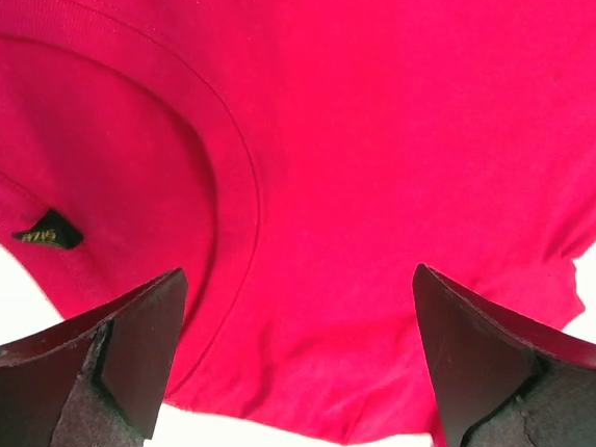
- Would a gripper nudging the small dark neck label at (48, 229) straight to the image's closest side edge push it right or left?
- left
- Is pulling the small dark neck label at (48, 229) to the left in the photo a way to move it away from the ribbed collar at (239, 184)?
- yes
